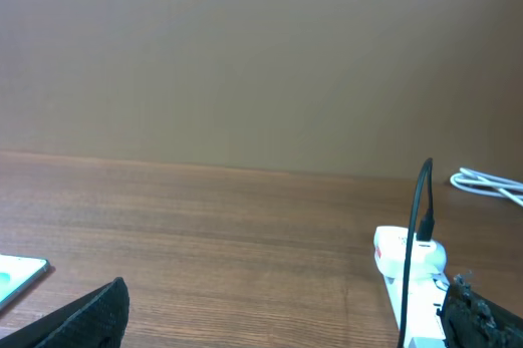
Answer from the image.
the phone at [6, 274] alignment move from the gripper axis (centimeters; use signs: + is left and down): +29.5, +16.0
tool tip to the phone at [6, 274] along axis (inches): 7.6
